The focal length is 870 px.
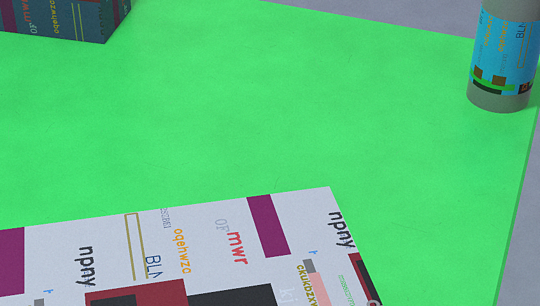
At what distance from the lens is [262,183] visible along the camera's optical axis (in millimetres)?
539

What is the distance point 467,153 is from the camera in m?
0.566

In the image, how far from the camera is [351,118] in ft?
1.961

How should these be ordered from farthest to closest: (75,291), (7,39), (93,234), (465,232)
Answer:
(7,39) > (465,232) > (93,234) > (75,291)

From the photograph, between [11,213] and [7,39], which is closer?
[11,213]

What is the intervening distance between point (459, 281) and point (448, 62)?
23.5cm

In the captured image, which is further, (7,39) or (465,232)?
(7,39)

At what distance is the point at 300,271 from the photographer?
1.464ft

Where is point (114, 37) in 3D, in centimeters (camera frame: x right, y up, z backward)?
(-12.2, 9.0, -68.4)

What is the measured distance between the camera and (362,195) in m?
0.530

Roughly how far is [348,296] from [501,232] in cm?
12.2

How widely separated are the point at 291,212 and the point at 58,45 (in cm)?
28.2

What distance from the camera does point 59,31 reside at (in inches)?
26.64

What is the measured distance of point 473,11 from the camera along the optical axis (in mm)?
2109

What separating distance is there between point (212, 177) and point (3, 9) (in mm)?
251

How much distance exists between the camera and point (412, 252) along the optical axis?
1.607 feet

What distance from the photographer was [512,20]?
0.563 metres

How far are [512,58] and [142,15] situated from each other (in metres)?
0.302

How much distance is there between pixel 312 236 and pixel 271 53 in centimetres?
23.4

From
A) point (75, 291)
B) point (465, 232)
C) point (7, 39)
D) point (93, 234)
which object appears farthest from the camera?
point (7, 39)

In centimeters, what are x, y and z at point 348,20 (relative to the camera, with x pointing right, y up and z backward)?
(6.4, 10.9, -71.3)

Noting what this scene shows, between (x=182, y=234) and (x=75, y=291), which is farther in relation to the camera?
(x=182, y=234)

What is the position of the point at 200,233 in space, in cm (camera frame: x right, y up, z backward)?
(-3.7, -4.3, -46.9)
